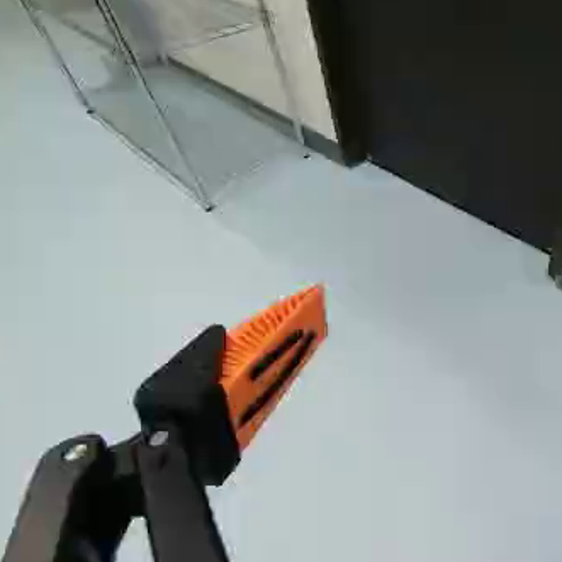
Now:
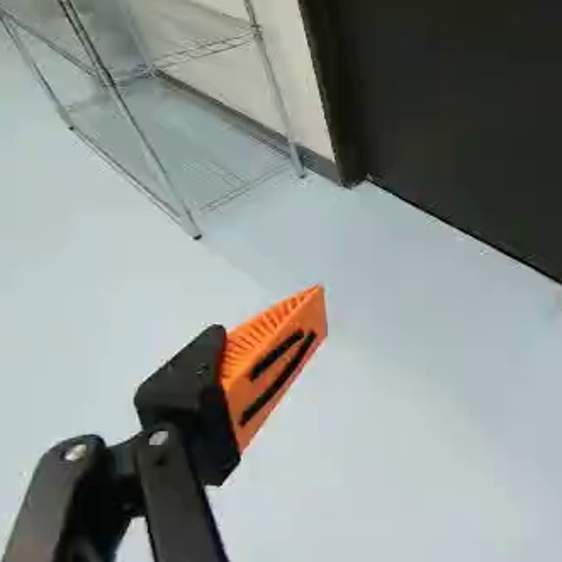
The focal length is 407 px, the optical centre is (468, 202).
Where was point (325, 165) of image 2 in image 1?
[327, 146]
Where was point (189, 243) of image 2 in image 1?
[201, 217]
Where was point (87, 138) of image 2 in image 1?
[105, 120]
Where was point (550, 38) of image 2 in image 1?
[529, 18]
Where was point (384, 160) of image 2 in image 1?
[382, 141]
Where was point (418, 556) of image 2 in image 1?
[404, 479]
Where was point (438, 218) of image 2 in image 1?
[433, 194]
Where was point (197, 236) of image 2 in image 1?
[209, 208]
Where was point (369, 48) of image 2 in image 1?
[368, 32]
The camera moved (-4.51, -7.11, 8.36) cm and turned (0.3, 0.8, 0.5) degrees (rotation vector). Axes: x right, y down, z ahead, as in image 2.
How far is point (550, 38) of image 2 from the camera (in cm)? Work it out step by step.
Same point in image 1: (529, 18)
Lens distortion: small
Without the rotation = (529, 18) rotated by (-0.3, -0.8, -0.5) degrees = (521, 20)
Parallax in x = 521 - 550 = -29 px
Pixels from centre = 521 - 468 = 53 px
Depth = (focal length * move right - pixels from centre * move ahead) / parallax = (407 * (-4.51) - 53 * 8.36) / (-29) = (-1835.57 - 443.08) / (-29) = -2278.65 / (-29) = 78.6 cm
